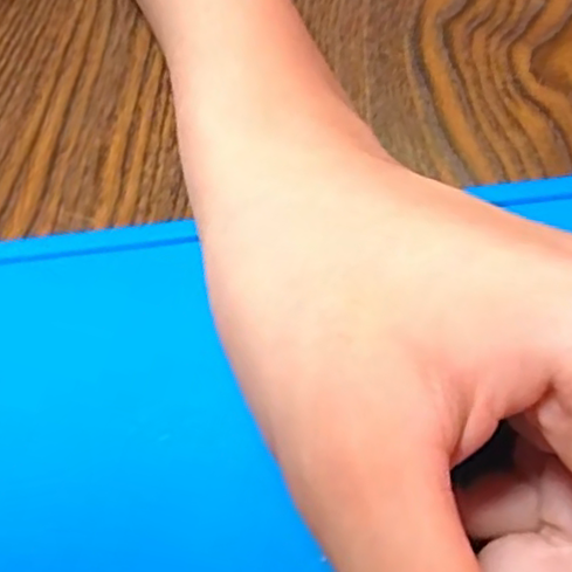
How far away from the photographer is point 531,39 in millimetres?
215

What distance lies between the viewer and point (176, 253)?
193 mm

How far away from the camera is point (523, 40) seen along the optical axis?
0.704ft

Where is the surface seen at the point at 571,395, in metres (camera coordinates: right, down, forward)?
(0.039, 0.015, 0.103)

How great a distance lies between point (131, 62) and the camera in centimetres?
23.7

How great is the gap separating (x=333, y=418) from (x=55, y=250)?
0.367 ft

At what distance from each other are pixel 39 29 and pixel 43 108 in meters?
0.04

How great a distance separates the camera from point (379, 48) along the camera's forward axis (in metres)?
0.22

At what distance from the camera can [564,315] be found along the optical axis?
0.337 ft

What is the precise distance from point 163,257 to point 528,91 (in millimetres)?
106

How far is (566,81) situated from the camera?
205mm

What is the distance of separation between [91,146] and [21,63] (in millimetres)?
45

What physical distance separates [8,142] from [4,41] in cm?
4.4

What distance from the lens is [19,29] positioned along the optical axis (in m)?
0.25

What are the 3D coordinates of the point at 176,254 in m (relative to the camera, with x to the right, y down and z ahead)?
(-0.025, -0.008, 0.193)

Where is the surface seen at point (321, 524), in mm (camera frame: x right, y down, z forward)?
(5, 32, 110)

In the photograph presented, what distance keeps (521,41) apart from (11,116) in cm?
14.7

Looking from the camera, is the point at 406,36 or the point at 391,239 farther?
the point at 406,36

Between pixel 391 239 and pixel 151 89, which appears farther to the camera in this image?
pixel 151 89

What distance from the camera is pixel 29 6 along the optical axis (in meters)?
0.26
